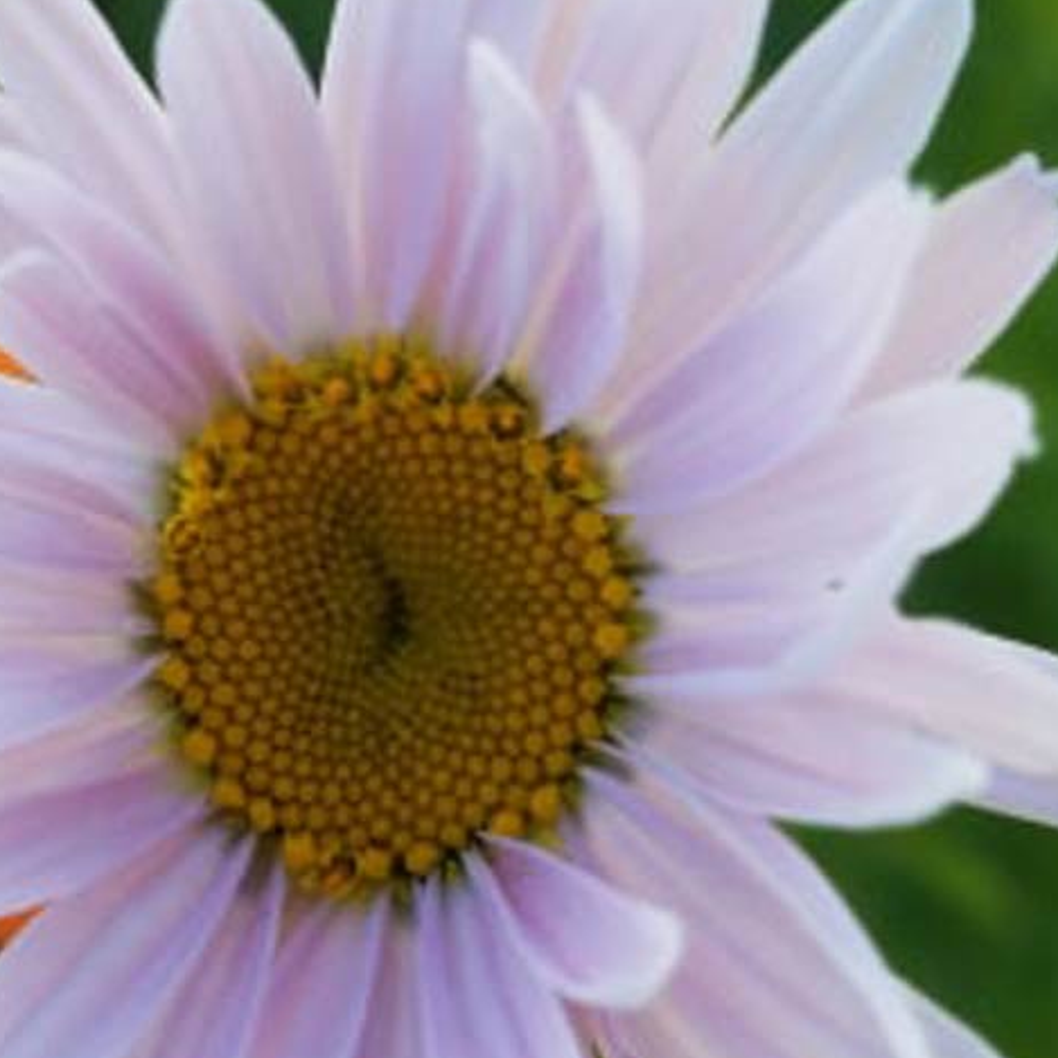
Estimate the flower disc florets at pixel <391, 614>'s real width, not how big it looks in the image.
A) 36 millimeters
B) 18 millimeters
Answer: B) 18 millimeters
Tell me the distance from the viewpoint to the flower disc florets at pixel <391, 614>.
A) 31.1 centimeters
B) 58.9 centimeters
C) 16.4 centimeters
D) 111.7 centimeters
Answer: C) 16.4 centimeters
